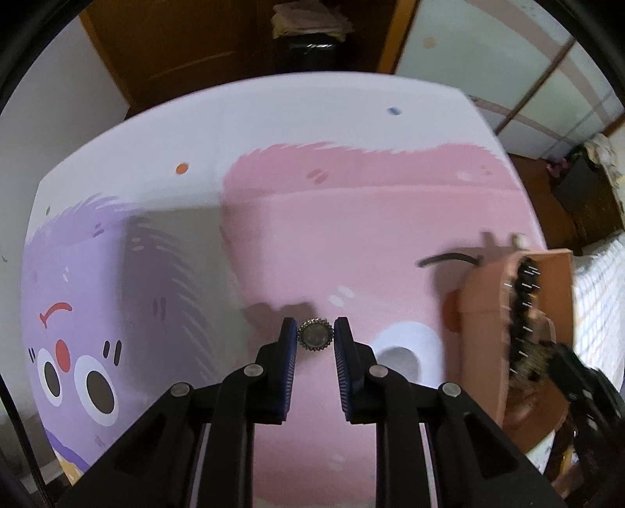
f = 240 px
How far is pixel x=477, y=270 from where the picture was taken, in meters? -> 0.148
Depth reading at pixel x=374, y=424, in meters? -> 0.139
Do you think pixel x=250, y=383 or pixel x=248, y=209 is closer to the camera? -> pixel x=250, y=383
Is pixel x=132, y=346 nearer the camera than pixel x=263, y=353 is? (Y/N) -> N
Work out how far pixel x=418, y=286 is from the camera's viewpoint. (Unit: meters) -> 0.163
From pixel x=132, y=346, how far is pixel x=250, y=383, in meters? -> 0.140
